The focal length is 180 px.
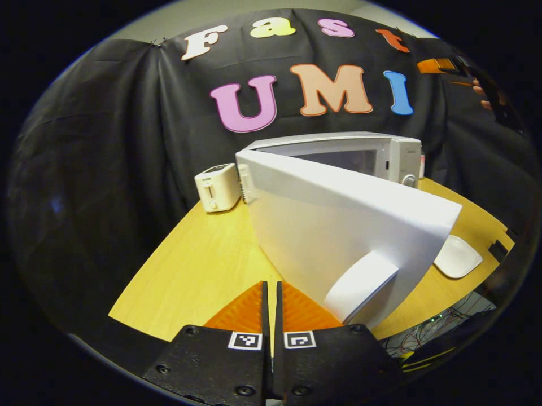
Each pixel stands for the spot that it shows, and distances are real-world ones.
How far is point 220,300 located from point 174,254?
0.684ft

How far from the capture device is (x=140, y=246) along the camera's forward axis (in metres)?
0.513

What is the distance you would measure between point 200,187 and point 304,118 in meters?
0.492

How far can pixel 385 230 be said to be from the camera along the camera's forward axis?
84 mm

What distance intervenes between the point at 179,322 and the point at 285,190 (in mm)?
279

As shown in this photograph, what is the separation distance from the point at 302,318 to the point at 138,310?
0.337 m

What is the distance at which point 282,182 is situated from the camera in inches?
7.04

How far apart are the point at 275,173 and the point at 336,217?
0.292ft

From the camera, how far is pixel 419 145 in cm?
25.8

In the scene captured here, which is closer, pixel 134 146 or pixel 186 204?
pixel 134 146

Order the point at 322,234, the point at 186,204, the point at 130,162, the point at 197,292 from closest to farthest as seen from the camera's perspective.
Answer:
the point at 322,234
the point at 197,292
the point at 130,162
the point at 186,204

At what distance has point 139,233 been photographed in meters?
0.523

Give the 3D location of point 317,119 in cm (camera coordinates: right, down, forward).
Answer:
(18.4, -38.0, 63.7)

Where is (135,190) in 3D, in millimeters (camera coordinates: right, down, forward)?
(-504, -53, 535)

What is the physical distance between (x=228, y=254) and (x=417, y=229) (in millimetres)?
358

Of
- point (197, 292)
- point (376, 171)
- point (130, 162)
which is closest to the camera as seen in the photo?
point (197, 292)

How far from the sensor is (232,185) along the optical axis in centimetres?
59.5

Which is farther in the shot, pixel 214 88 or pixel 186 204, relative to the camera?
pixel 186 204

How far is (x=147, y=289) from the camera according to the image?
268mm

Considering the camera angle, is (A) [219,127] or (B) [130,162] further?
(A) [219,127]

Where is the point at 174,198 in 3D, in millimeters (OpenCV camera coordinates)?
(-447, -24, 754)

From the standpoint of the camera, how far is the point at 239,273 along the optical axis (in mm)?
307

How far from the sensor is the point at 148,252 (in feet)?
1.785
